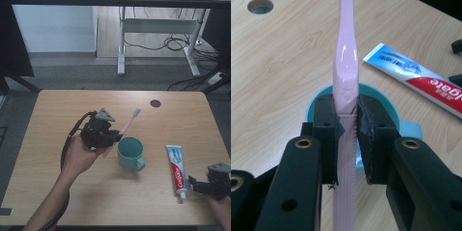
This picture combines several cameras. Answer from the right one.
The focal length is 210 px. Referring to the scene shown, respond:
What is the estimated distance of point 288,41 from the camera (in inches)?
14.11

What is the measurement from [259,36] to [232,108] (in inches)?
5.81

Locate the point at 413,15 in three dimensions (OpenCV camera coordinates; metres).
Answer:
(0.138, -0.206, 0.441)

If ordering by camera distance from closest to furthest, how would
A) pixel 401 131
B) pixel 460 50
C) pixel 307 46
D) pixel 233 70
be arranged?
pixel 401 131, pixel 233 70, pixel 307 46, pixel 460 50

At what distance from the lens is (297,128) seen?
28.6 centimetres

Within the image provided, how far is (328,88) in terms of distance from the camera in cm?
20.5

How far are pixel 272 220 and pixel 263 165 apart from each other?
22.9 cm

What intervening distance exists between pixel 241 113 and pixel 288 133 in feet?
0.24

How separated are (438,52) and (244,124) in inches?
14.02

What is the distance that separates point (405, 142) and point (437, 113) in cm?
27.9

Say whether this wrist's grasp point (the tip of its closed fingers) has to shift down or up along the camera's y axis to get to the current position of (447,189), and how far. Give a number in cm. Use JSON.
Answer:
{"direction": "down", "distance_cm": 1.8}

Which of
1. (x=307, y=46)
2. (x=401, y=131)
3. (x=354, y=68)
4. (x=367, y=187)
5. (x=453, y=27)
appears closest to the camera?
(x=354, y=68)

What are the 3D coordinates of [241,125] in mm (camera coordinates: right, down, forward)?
(-144, 14, 275)

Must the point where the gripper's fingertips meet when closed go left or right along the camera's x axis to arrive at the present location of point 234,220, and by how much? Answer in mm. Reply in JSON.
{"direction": "left", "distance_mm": 29}

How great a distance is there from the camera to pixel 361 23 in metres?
0.41

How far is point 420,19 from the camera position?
0.44m

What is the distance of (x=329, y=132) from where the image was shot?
81 millimetres

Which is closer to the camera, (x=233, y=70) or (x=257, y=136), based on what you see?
(x=257, y=136)

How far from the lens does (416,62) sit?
0.38 m

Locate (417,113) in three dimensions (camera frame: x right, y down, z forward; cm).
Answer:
(10.7, -0.2, 32.6)

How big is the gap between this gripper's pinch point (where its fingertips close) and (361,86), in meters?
0.11

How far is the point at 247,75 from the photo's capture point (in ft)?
1.03

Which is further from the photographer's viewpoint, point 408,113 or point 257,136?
point 408,113

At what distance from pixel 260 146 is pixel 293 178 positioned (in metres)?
0.23

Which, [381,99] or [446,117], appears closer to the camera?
[381,99]

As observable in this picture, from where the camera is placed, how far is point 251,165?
0.25 meters

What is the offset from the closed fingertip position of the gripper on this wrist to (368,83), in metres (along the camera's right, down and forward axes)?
(0.032, -0.054, 0.229)
